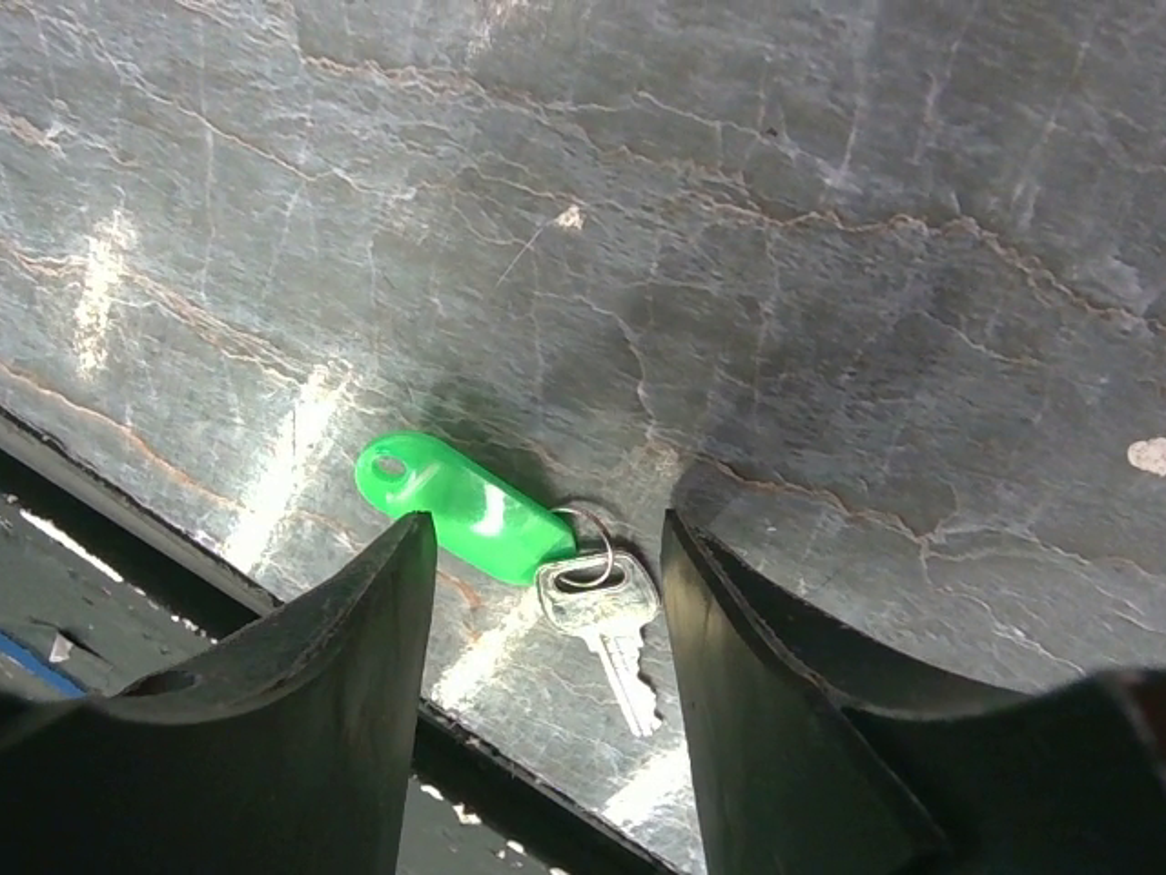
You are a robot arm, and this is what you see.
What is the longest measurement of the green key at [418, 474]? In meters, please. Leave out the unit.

0.042

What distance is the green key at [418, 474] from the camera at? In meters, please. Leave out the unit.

0.153

